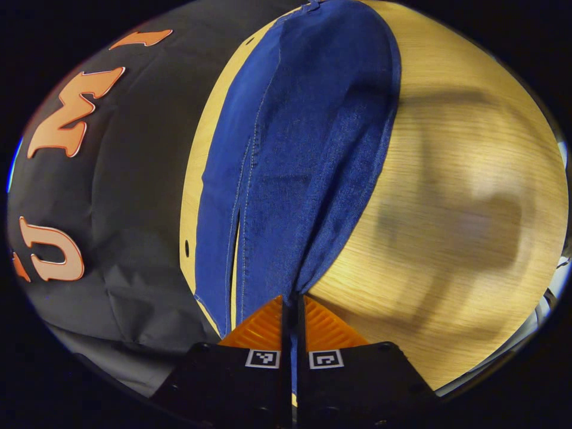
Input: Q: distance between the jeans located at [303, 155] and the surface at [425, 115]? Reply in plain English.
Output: Somewhere around 4in.
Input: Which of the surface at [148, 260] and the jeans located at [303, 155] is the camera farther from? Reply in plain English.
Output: The more distant is the surface at [148, 260].
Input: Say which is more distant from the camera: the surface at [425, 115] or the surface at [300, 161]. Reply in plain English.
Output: the surface at [300, 161]
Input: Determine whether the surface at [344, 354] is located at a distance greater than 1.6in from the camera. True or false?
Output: true
